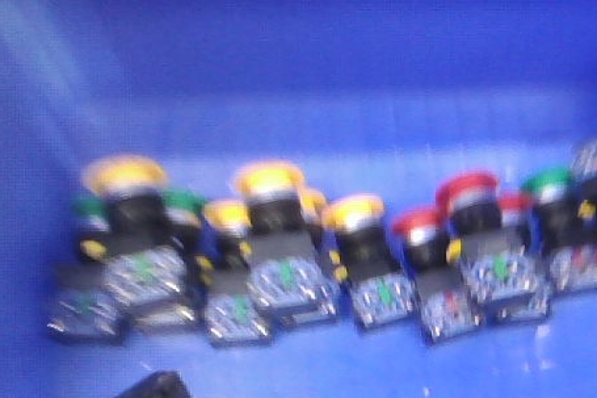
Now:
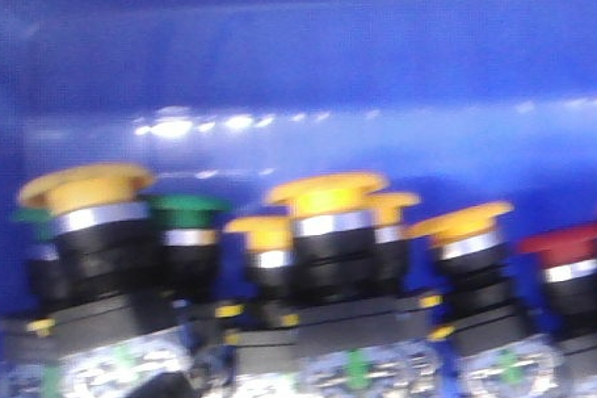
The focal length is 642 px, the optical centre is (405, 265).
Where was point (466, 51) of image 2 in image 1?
[357, 123]
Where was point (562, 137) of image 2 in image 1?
[418, 171]
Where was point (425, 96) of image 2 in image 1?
[332, 148]
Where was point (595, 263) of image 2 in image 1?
[434, 232]
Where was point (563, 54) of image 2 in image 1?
[417, 125]
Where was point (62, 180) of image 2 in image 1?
[113, 166]
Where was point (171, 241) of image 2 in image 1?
[171, 214]
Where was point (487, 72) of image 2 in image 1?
[370, 135]
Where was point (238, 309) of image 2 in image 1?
[210, 261]
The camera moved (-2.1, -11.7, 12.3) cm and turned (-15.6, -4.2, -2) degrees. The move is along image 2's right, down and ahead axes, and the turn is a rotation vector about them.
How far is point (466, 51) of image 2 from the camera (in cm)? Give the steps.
Same point in image 1: (357, 123)
Lens distortion: small
Corrected for the turn = (357, 123) rotated by (15.6, 4.2, 2) degrees = (411, -78)
Disparity in y = -78 - 51 = -129 px
Pixels from centre = -78 - 265 = -343 px
Depth = (focal length × move down - pixels from centre × move ahead) / disparity = (642 × (-11.7) - (-343) × 12.3) / (-129) = (-7511.4 - (-4218.9)) / (-129) = -3292.5 / (-129) = 25.5 cm
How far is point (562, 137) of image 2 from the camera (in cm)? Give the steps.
Same point in image 1: (418, 171)
Lens distortion: small
Corrected for the turn = (418, 171) rotated by (15.6, 4.2, 2) degrees = (475, -19)
Disparity in y = -19 - 137 = -156 px
Pixels from centre = -19 - 265 = -284 px
Depth = (focal length × move down - pixels from centre × move ahead) / disparity = (642 × (-11.7) - (-284) × 12.3) / (-156) = (-7511.4 - (-3493.2)) / (-156) = -4018.2 / (-156) = 25.8 cm
